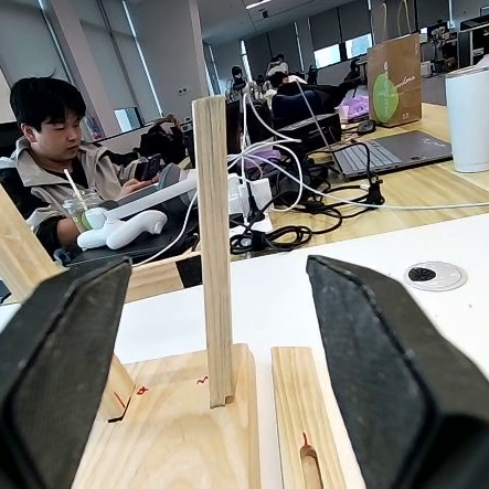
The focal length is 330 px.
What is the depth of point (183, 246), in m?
0.652
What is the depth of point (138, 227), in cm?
69.9
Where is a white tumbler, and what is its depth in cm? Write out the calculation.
Location: (477, 88)
Opposite edges: (476, 64), (476, 171)
Size in pixels = 171 - 64 = 107 px
Real size ≈ 17.7 cm
Distance from the camera = focal length * real size / size in pixels = 330 * 17.7 / 107 = 54.6 cm
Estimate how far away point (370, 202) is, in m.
0.603
